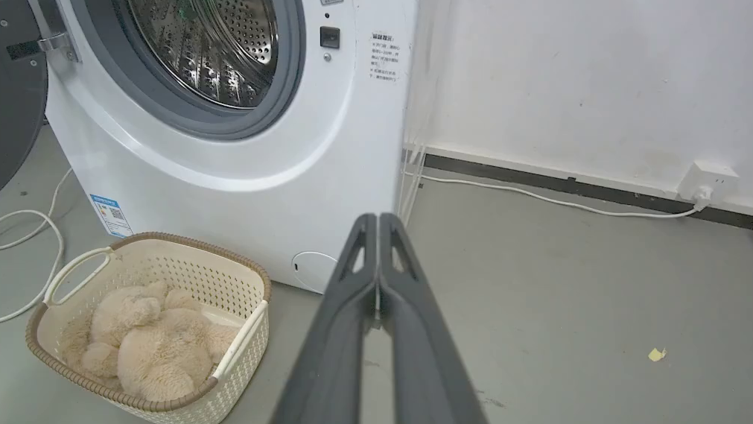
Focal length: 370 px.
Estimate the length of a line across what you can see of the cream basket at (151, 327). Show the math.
Real span ~ 25.4 cm
Opposite edges: (112, 402), (198, 241)
Apparent span = sqrt((198 - 112)**2 + (402 - 241)**2) = 183 px
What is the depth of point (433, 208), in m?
0.932
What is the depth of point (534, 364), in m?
0.618
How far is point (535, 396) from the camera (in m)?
0.577
